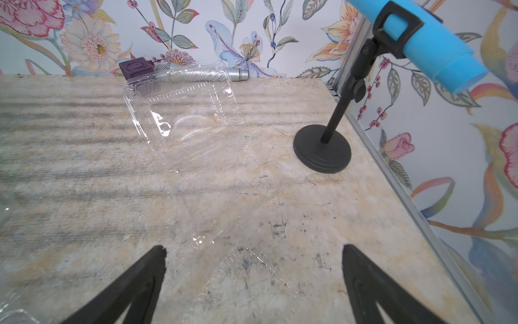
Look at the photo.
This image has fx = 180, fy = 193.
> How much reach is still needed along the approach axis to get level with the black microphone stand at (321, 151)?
261 mm
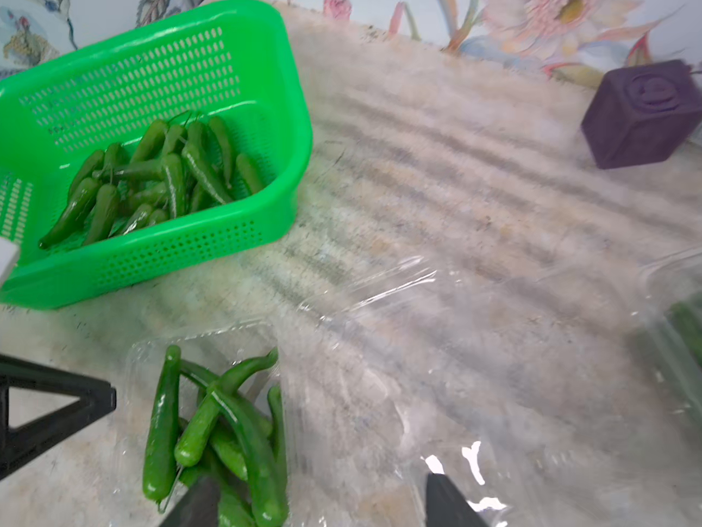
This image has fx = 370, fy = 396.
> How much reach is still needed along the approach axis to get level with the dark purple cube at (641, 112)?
270 mm
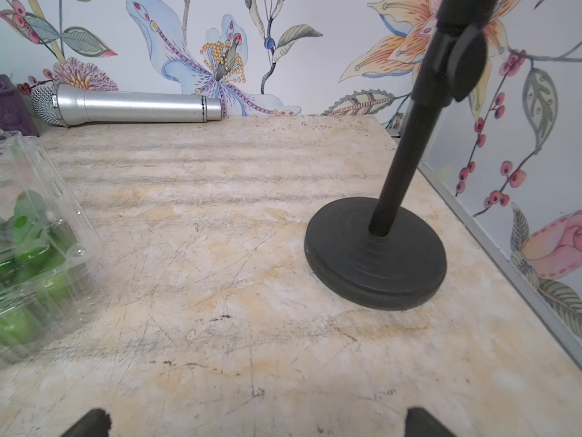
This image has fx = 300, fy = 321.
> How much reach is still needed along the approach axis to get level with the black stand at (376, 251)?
159 mm
